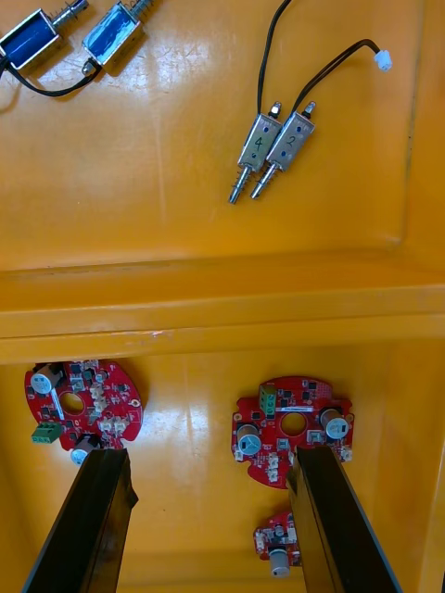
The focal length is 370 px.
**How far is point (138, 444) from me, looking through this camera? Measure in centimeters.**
28.5 centimeters

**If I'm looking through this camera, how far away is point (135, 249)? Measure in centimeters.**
23.7 centimeters

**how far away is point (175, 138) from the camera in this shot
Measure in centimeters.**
21.6 centimeters

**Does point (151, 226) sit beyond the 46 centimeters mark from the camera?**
No

